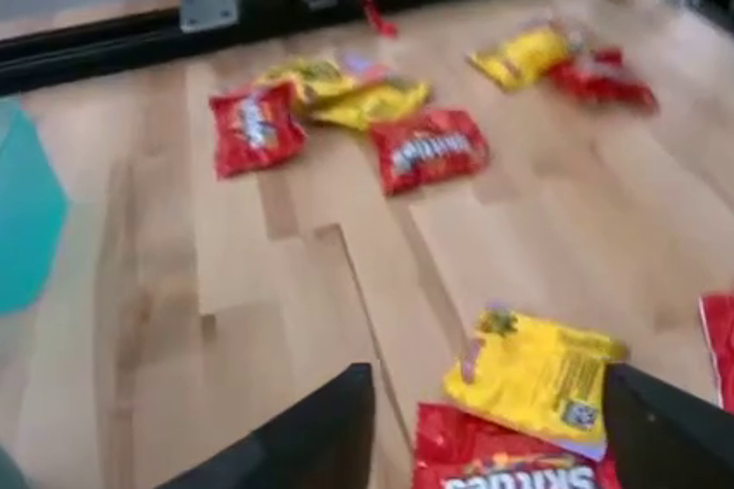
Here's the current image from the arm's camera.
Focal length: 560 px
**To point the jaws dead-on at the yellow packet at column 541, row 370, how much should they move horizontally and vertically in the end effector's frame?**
Right by 33 millimeters, down by 60 millimeters.

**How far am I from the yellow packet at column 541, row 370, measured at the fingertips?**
Roughly 136 millimeters.

